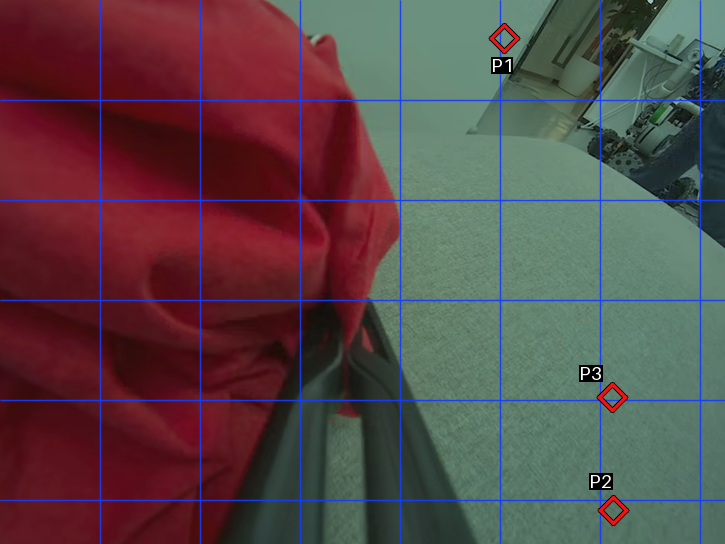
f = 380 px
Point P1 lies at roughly 35.5 inches from the camera.
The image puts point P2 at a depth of 6.8 inches.
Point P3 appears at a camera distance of 8.9 inches.
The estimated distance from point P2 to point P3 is 2.8 inches.
